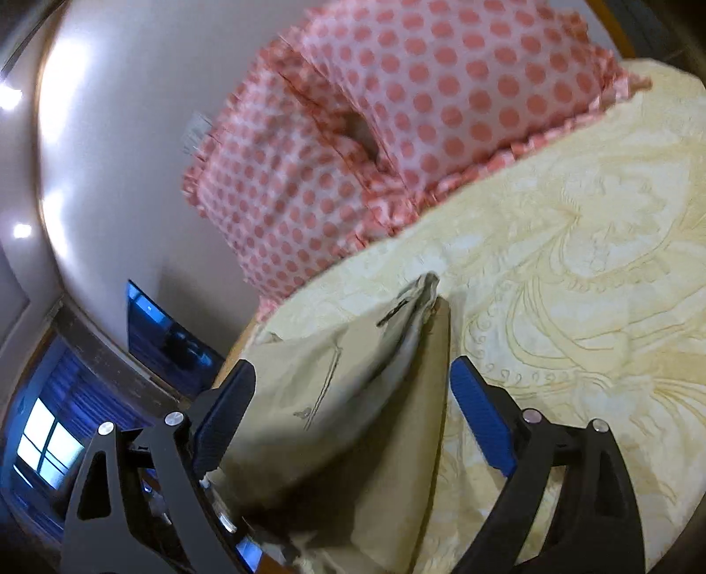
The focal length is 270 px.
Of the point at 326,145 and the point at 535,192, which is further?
the point at 326,145

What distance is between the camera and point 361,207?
447 mm

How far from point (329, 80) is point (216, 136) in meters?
0.32

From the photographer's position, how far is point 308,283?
0.56 meters

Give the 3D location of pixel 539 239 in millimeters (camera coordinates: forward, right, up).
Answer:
(160, 136, 36)

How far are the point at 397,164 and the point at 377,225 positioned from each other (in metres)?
0.11

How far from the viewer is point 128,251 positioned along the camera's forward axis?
98.4 cm

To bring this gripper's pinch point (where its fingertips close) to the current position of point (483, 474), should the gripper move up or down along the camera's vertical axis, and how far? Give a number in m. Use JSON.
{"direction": "down", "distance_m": 0.043}

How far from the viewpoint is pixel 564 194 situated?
0.530ft

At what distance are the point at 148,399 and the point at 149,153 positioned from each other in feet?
11.57

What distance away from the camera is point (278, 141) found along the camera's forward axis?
17.90 inches

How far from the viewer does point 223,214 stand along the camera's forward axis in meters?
0.59

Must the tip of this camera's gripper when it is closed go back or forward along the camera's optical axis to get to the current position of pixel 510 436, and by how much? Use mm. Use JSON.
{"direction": "back", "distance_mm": 69}

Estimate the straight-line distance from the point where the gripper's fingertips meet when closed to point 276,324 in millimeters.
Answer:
446

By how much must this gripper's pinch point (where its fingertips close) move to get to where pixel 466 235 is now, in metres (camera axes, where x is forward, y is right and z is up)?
(0.115, 0.110, 0.088)

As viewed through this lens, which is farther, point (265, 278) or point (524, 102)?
point (265, 278)

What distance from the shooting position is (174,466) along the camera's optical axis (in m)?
0.04

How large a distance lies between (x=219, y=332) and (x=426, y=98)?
120.2 centimetres

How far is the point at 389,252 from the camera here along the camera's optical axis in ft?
1.15

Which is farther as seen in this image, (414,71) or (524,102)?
(414,71)

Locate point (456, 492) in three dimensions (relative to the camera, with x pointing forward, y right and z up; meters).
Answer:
(0.088, 0.046, -0.090)

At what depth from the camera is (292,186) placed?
479mm

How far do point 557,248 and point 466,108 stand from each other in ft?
0.78

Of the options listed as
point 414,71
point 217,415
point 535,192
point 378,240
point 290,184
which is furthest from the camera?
point 290,184

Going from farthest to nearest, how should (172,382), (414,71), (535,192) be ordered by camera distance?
(172,382) → (414,71) → (535,192)

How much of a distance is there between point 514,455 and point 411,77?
398mm

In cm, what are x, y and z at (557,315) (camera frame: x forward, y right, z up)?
(11.4, 10.9, -1.5)
